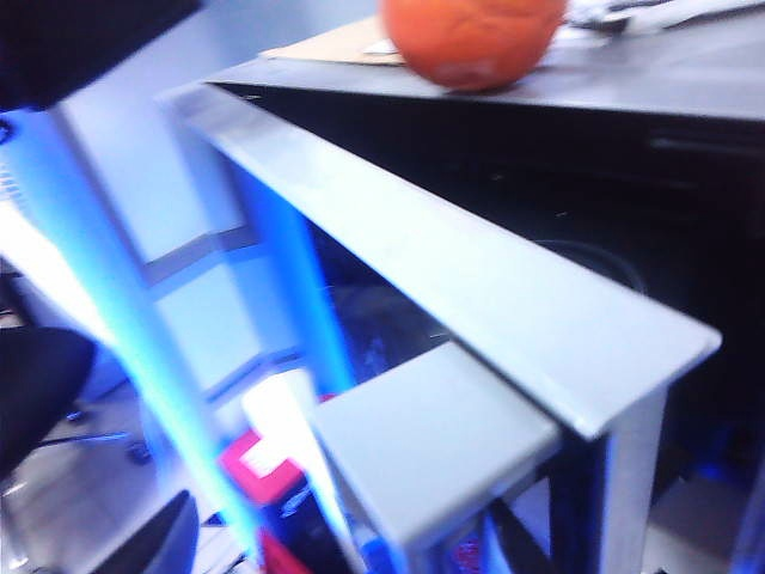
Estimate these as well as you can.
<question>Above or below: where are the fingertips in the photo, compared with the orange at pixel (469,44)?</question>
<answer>In the photo, the fingertips are below the orange at pixel (469,44).</answer>
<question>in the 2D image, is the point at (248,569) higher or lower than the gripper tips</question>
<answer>The point at (248,569) is lower in the 2D image.</answer>
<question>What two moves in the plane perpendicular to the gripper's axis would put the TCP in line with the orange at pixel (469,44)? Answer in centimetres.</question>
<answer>Go 3.5 cm right and 5.3 cm up.</answer>
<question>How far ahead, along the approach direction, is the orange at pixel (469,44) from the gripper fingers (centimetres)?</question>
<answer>The orange at pixel (469,44): 15.2 cm.</answer>
